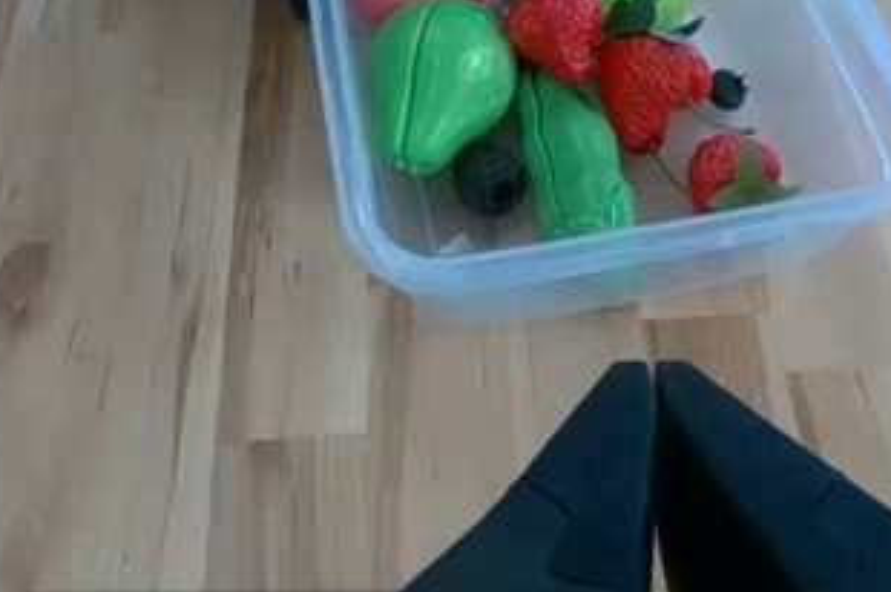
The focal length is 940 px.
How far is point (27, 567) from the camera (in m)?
0.253
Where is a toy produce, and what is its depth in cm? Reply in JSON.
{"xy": [444, 64], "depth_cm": 30.2}
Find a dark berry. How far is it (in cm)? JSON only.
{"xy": [487, 170], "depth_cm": 31.6}
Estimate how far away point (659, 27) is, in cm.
34.4
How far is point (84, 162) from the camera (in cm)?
32.0
